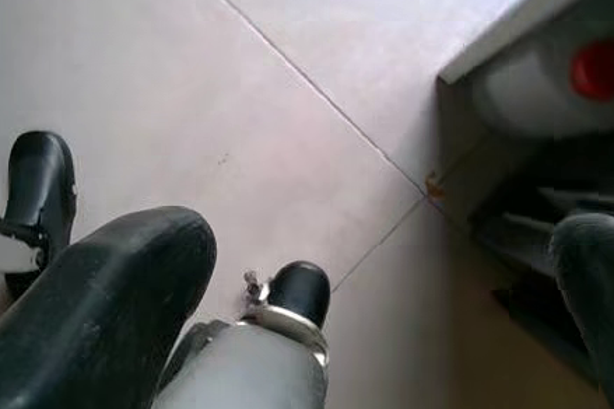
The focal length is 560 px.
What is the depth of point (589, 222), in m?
0.098
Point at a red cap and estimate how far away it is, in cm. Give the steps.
Position in the image: (583, 73)
Edges: (604, 39), (604, 101)
Size in the image = 101 - 39 = 62 px
Real size ~ 4.6 cm
Distance = focal length * real size / size in the image = 560 * 4.6 / 62 = 41.5 cm
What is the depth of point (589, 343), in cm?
9.5
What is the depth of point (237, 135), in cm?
65.9
